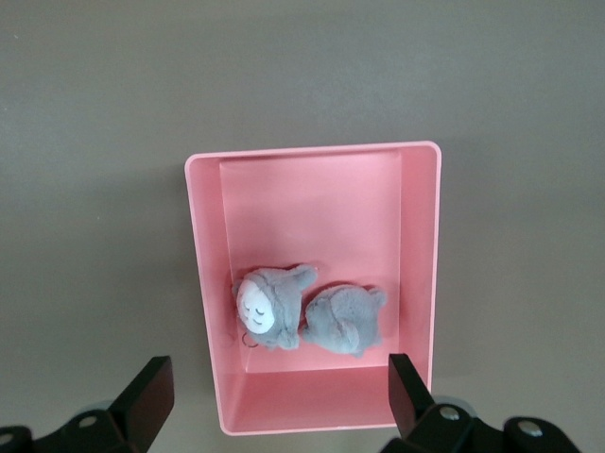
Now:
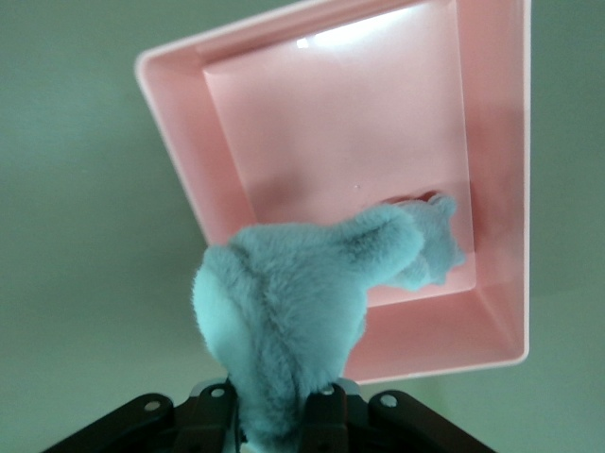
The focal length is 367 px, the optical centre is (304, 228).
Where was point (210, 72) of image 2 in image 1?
[224, 166]
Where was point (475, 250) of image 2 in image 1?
[398, 334]
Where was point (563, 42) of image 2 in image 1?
[466, 198]
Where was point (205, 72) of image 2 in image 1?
[221, 165]
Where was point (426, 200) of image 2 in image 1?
[367, 290]
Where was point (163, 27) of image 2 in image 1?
[197, 129]
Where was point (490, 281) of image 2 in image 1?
hidden
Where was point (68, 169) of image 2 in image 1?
[84, 213]
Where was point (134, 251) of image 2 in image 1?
[118, 291]
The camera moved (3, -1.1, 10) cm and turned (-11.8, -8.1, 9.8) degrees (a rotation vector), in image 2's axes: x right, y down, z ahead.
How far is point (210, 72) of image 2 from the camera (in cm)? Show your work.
In image 1: (224, 166)
Lens distortion: small
Without the rotation = (224, 166) rotated by (11.8, 8.1, -9.8) degrees = (258, 98)
Parallax in x = 258 - 210 = 48 px
Pixels from centre = 258 - 304 = -46 px
Depth = (focal length * move right - pixels from centre * move ahead) / parallax = (367 * 3 - (-46) * 10) / 48 = (1101 - (-460)) / 48 = 1561 / 48 = 32.5 cm
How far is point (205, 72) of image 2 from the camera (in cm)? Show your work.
In image 1: (221, 165)
Lens distortion: small
Without the rotation = (221, 165) rotated by (11.8, 8.1, -9.8) degrees = (255, 97)
Parallax in x = 255 - 205 = 50 px
Pixels from centre = 255 - 304 = -49 px
Depth = (focal length * move right - pixels from centre * move ahead) / parallax = (367 * 3 - (-49) * 10) / 50 = (1101 - (-490)) / 50 = 1591 / 50 = 31.8 cm
